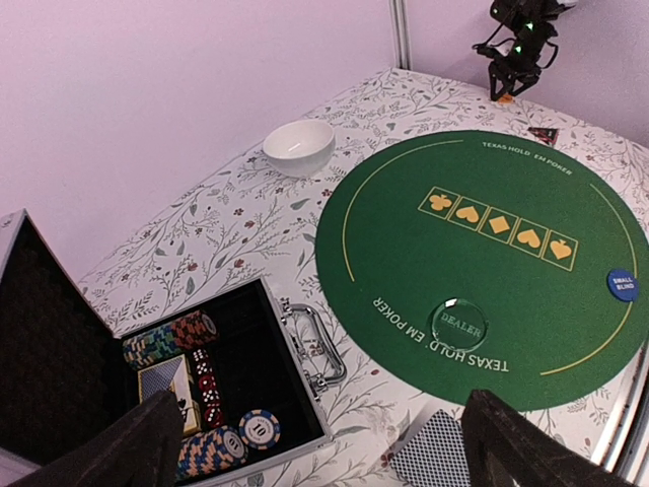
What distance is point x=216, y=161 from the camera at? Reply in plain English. Looks like 62.5 centimetres.
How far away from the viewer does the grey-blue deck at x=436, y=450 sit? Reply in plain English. Roughly 24.1 centimetres.
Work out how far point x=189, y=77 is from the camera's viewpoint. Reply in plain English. Approximately 50.7 centimetres.
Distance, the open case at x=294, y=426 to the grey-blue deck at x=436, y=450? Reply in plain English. I'd say 13.1 centimetres.
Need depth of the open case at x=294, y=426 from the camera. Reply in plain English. Close to 29.0 centimetres.
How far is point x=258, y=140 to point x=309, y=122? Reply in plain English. My estimate is 15.3 centimetres.
